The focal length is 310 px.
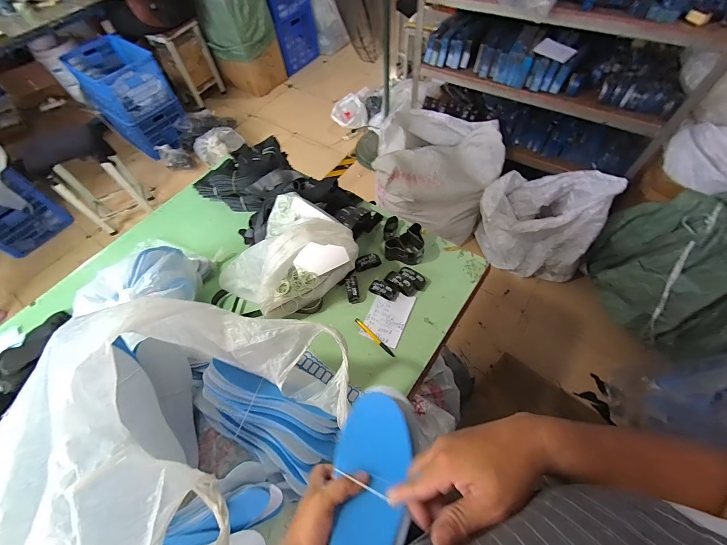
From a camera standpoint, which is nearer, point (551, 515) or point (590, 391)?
point (551, 515)

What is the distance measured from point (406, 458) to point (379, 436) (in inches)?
1.57

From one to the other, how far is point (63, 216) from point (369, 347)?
238.2 cm

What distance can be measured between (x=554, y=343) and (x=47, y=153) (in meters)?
2.679

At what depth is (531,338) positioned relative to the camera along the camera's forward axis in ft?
5.124

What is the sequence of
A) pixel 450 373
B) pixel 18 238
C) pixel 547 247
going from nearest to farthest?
pixel 450 373, pixel 547 247, pixel 18 238

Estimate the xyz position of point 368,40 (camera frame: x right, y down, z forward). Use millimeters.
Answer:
(22, -1024, 1386)

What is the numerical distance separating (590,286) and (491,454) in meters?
1.589

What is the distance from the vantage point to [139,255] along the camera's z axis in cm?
77.1

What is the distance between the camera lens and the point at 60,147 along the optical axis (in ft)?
5.187

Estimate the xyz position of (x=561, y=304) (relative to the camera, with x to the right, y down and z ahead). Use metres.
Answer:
(0.970, 0.158, 1.535)

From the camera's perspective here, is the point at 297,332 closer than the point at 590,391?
Yes

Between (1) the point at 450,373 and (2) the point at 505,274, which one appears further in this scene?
(2) the point at 505,274

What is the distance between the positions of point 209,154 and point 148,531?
7.340 feet

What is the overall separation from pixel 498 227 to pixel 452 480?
1389mm

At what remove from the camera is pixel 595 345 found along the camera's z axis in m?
1.454

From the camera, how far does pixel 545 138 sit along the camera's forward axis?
145.7cm

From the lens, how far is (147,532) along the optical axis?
0.398 meters

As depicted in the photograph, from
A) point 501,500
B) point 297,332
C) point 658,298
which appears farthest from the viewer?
point 658,298

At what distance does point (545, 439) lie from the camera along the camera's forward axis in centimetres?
26.8

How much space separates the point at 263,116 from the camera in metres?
2.509

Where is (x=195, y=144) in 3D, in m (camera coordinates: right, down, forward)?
(-1.132, -0.862, 2.117)

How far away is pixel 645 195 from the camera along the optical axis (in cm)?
125.3
